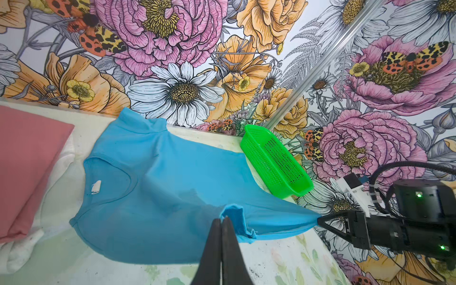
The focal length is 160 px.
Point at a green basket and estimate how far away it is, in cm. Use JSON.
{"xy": [293, 179], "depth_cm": 81.5}
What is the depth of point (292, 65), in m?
0.722
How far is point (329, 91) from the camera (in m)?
0.756
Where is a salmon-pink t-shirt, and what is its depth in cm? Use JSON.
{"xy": [34, 135], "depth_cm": 29.5}
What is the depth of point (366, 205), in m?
0.365
